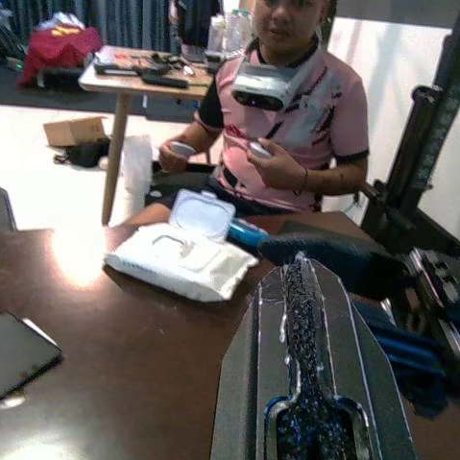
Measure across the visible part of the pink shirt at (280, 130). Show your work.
Real size ~ 35.7 cm
Endpoints: (223, 132), (367, 129)
Size in pixels = sqrt((367 - 223)**2 + (132 - 129)**2) = 144 px
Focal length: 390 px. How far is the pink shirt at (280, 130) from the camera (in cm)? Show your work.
Depth = focal length * real size / size in pixels = 390 * 35.7 / 144 = 96.7 cm
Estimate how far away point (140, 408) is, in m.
0.32
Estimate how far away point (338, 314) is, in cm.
8.0
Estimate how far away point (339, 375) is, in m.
0.07
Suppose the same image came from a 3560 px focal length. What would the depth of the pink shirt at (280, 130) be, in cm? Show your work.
Depth = focal length * real size / size in pixels = 3560 * 35.7 / 144 = 882.6 cm
